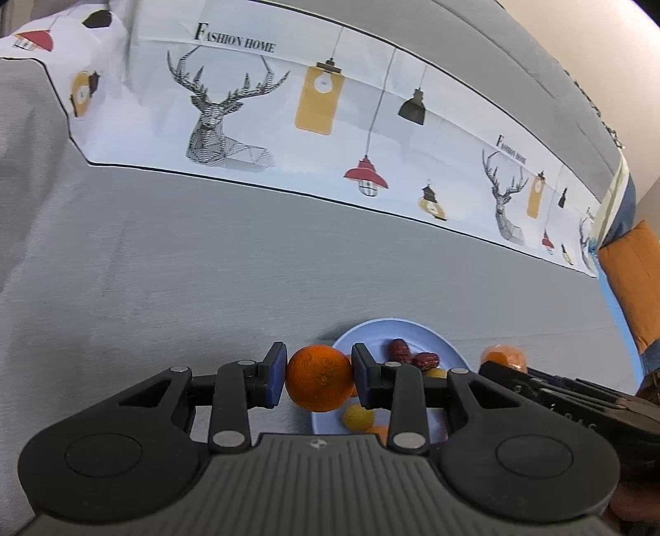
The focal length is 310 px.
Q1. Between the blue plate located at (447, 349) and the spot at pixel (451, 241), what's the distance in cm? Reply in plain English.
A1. In the real scene, the blue plate located at (447, 349) and the spot at pixel (451, 241) are separated by 24.1 cm, point to point.

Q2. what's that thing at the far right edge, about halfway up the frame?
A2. It's an orange cushion.

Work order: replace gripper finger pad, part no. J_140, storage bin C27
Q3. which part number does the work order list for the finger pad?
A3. J_140

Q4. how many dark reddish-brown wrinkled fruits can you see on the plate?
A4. Two

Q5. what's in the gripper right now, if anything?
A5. It has an orange, round citrus fruit between its fingers.

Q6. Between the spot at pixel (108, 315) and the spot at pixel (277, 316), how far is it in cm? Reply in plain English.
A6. As the crow flies, the spot at pixel (277, 316) to the spot at pixel (108, 315) is 15.8 cm.

